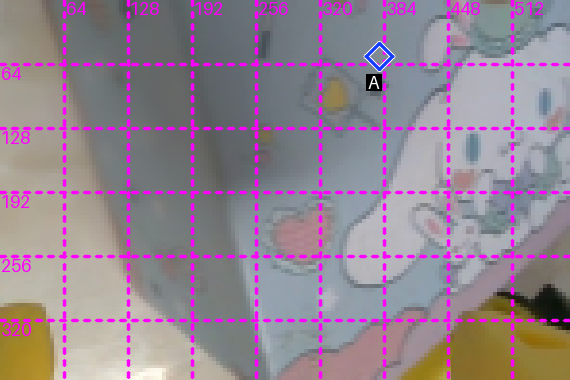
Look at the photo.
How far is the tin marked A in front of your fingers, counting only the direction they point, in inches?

About 1.8 inches.

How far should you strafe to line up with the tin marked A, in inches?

Right: 1.0 inches.

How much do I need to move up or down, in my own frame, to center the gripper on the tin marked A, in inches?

Up: 1.2 inches.

